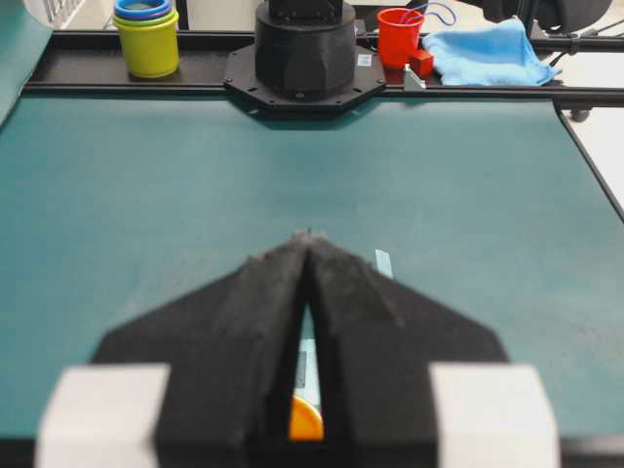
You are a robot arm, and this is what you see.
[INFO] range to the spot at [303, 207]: 61.6 centimeters.
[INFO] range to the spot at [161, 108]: 81.3 centimeters.
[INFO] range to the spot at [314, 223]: 59.1 centimeters.
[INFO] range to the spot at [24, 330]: 46.6 centimeters.
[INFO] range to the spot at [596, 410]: 40.6 centimeters.
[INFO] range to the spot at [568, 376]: 43.1 centimeters.
